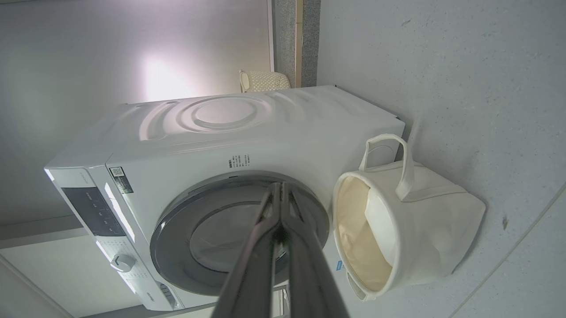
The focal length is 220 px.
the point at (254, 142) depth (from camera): 0.43m
